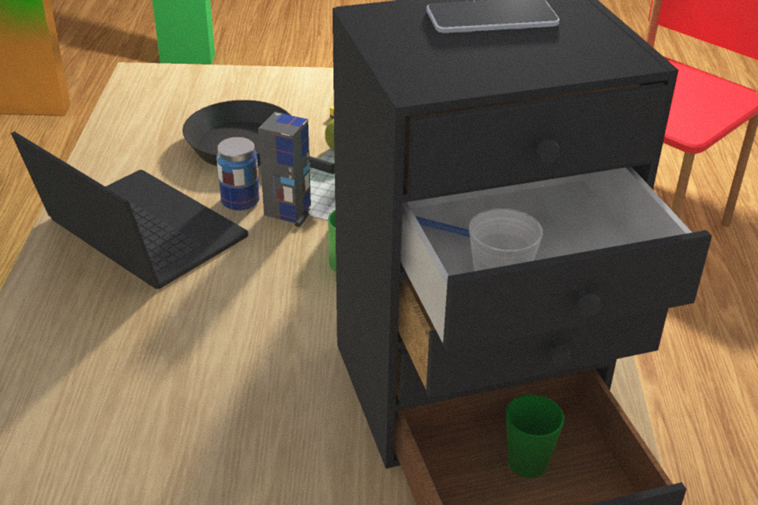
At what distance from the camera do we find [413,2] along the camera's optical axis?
4.365ft

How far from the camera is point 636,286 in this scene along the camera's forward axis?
115.7 centimetres

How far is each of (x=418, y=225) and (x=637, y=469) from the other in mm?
507

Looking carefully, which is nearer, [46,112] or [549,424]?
[549,424]

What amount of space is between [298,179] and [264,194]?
80mm

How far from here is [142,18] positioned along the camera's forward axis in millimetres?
4358

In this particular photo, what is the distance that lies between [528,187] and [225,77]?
4.023ft

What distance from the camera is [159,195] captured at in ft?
6.544

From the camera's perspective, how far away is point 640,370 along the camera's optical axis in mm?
2650

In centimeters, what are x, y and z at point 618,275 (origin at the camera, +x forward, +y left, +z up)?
(113.8, -27.1, -2.6)

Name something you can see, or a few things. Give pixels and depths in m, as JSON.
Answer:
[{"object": "box", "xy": [285, 166], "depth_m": 1.871}, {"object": "laptop", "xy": [112, 222], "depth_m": 1.722}]

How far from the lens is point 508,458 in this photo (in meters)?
1.447

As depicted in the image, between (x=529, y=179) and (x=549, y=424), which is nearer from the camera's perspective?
(x=529, y=179)

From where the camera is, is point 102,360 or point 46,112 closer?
point 102,360

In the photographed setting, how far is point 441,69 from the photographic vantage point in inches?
46.41

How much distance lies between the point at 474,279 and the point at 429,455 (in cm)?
47.0

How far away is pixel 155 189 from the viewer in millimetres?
2010

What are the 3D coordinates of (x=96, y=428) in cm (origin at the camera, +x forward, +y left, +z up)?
(151.4, 42.5, -26.6)
